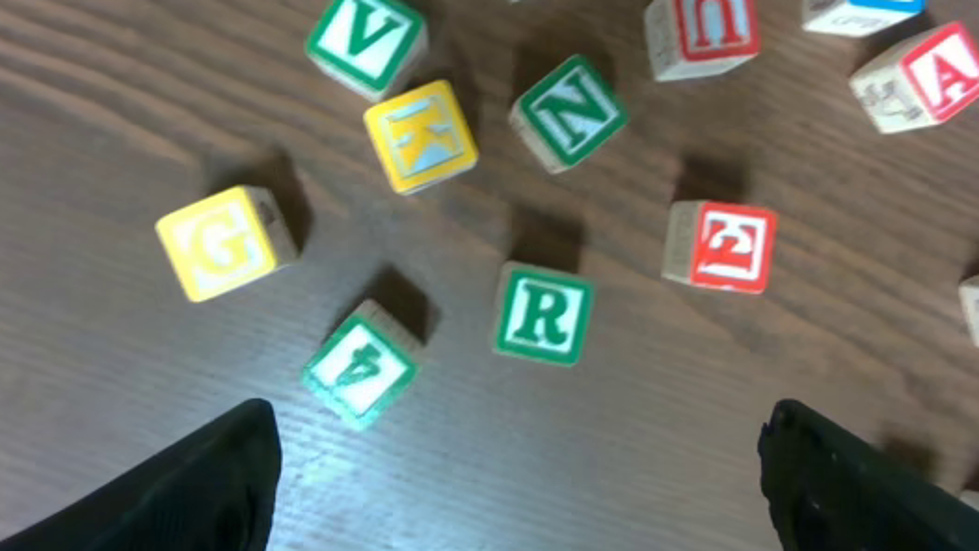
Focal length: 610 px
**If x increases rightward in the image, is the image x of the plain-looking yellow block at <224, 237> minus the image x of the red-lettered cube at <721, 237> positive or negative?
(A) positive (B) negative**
B

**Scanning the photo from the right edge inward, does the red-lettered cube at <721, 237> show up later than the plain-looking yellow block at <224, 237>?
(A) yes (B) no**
B

